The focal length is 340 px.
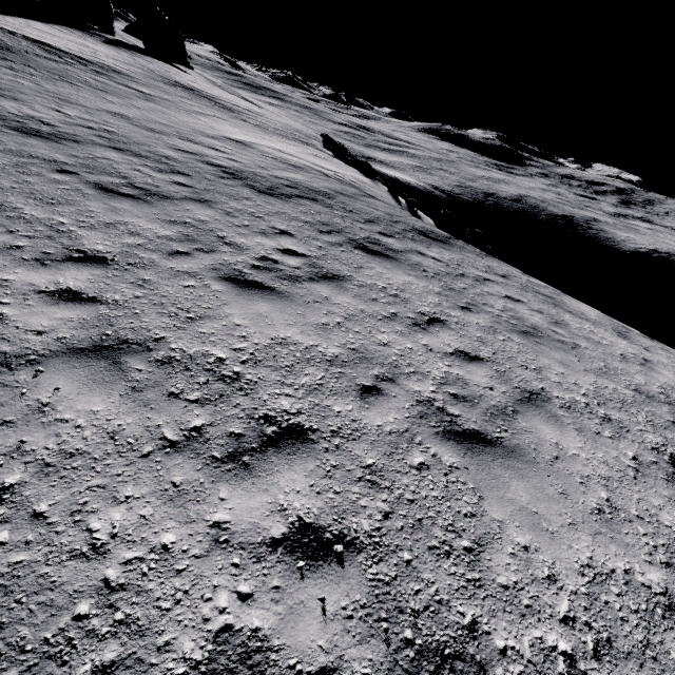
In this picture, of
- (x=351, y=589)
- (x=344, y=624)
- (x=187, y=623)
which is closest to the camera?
(x=187, y=623)

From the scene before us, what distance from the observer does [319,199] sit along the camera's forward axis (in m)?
11.6

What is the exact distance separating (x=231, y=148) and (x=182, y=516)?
15.6 meters

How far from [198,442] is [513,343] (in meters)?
6.02

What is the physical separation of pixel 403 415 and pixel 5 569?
358 centimetres

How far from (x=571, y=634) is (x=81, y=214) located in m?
8.55

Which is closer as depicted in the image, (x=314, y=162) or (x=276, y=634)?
(x=276, y=634)

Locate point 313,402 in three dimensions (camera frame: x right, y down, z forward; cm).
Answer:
(-28, 76, 393)

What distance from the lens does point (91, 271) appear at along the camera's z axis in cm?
476

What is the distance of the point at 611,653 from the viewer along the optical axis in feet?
8.70

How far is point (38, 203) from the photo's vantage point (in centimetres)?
592

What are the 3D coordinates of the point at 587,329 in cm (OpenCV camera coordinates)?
(648, -20, 873)

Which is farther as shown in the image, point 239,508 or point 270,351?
point 270,351

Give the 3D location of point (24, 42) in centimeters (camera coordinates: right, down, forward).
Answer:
(-1718, -1620, 1855)

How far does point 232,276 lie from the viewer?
5.74m

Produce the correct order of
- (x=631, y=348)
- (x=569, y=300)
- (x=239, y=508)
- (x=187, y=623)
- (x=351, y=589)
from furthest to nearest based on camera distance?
(x=569, y=300) > (x=631, y=348) > (x=239, y=508) > (x=351, y=589) > (x=187, y=623)

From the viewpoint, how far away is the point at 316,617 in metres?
2.32

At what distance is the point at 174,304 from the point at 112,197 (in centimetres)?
408

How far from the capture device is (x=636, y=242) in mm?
78938

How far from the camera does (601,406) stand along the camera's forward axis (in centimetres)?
569

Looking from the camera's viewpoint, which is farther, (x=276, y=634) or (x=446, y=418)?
(x=446, y=418)

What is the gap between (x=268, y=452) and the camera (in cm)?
324

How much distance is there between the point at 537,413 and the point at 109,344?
5.74 metres
